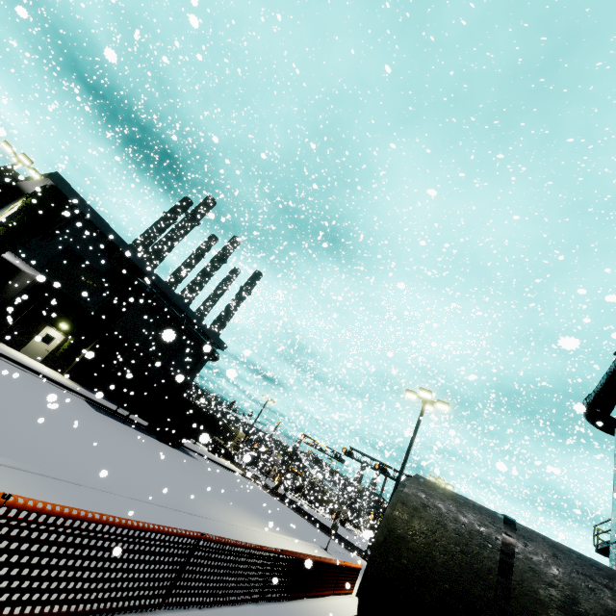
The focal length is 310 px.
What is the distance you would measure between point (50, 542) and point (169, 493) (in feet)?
35.0

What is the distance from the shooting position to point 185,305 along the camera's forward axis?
101 feet

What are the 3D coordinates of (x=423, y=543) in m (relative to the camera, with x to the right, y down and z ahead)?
(1.31, 2.67, 3.50)

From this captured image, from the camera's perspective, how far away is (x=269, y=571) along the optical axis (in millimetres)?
7402

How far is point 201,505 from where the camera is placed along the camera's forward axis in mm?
13617

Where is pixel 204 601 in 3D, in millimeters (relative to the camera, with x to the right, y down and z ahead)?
(-1984, 5620, 5906)

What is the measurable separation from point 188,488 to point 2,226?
20.1 m

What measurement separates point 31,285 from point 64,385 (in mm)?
7613

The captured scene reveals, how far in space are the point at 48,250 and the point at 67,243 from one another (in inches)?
50.8

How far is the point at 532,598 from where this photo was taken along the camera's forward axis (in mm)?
2977

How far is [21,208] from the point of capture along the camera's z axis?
2019 centimetres

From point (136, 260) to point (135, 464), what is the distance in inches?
711

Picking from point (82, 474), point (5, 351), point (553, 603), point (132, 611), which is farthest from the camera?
point (5, 351)

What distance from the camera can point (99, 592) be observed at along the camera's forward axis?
4.01 m

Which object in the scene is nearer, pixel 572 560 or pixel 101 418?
pixel 572 560

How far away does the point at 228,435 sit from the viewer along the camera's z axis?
4525 cm

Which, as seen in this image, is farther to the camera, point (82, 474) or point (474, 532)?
point (82, 474)

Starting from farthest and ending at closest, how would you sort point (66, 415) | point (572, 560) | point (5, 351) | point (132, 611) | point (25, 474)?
point (5, 351) > point (66, 415) > point (25, 474) > point (132, 611) > point (572, 560)

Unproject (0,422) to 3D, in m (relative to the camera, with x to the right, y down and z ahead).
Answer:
(-8.98, 3.33, 8.99)

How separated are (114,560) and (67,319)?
84.0 ft

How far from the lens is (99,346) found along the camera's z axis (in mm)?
25641

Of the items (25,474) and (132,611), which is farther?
(25,474)

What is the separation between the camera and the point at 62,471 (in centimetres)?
834
